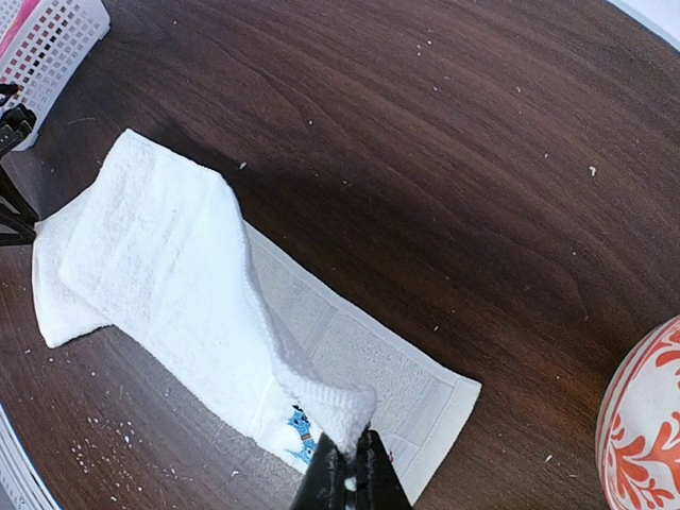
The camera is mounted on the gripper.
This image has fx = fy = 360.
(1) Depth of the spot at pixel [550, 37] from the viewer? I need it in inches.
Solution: Roughly 7.7 in.
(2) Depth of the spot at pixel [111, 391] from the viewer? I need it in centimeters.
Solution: Estimated at 23.1 cm.
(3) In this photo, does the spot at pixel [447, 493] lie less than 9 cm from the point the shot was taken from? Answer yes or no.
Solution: no
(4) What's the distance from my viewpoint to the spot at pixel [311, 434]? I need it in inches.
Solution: The depth is 7.2 in.
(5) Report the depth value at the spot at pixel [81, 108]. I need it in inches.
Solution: 11.5 in.
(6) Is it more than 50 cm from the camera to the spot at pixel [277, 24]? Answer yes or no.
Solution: no
